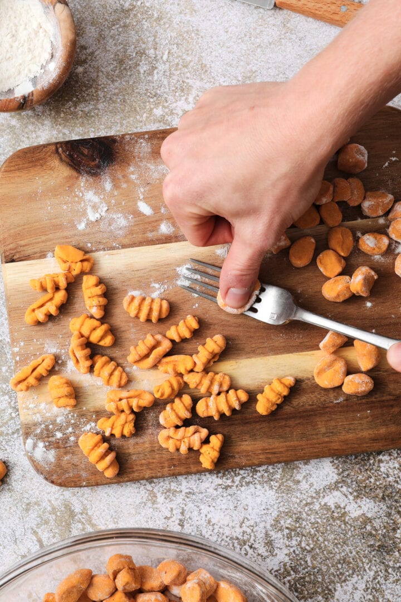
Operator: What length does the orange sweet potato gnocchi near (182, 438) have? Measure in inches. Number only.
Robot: 1.4
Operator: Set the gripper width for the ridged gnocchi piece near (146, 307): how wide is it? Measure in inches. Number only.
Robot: 0.7
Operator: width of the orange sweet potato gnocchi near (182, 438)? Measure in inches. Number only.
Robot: 0.7
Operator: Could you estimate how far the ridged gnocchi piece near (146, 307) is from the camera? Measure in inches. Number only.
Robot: 21.1
